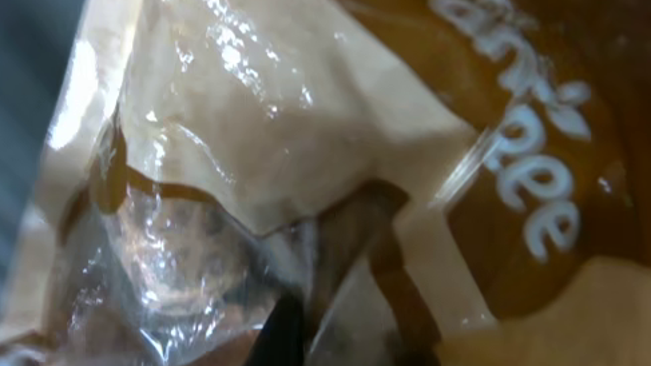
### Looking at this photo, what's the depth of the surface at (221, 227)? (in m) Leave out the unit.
0.09

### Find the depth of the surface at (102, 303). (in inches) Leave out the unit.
4

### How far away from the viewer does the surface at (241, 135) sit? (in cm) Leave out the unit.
9

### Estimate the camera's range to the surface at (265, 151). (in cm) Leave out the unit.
9

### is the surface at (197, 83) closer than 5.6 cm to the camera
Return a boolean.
False

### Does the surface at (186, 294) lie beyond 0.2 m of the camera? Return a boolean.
False

